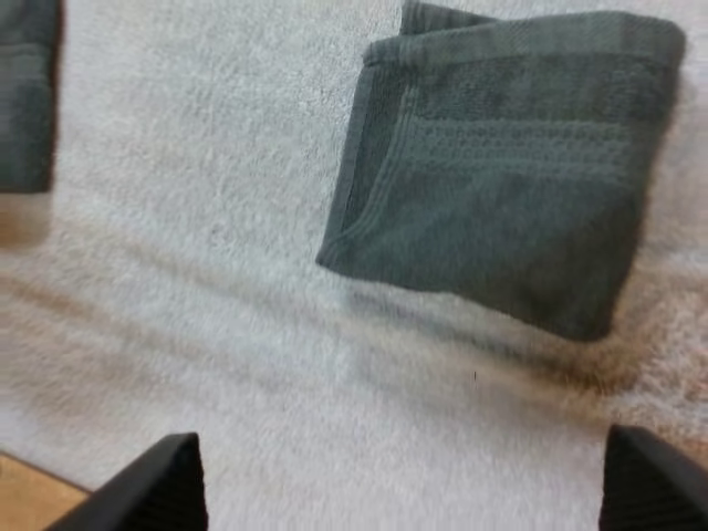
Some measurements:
Is it the surface at (443, 383) or the surface at (149, 285) that's closer to the camera?
surface at (443, 383)
Distance of the surface at (678, 467) from the lens in centimetres? Just the number.
9.1
please estimate depth for the surface at (455, 308)
Measure in centimetres. Just the number.
32.1
